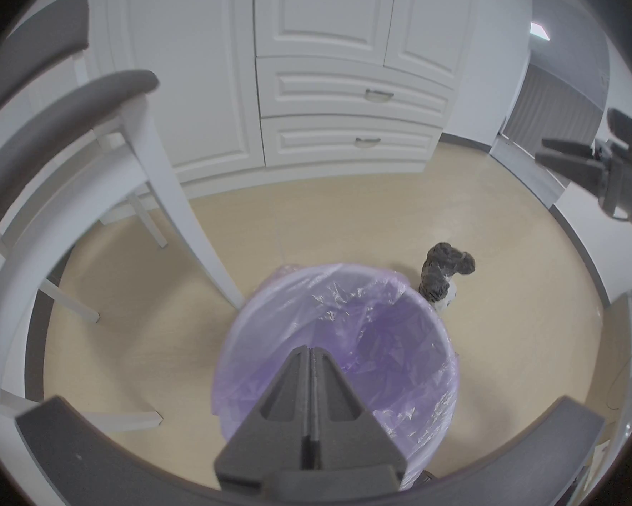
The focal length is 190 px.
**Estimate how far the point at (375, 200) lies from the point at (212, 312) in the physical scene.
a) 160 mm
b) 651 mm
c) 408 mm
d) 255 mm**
b)

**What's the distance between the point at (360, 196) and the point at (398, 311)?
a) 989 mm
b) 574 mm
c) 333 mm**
b)

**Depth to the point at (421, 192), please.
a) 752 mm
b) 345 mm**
a)

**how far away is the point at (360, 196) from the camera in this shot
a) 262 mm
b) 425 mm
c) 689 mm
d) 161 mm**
c)

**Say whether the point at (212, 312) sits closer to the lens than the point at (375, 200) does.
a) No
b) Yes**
b)

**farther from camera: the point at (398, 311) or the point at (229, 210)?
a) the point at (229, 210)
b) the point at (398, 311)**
a)

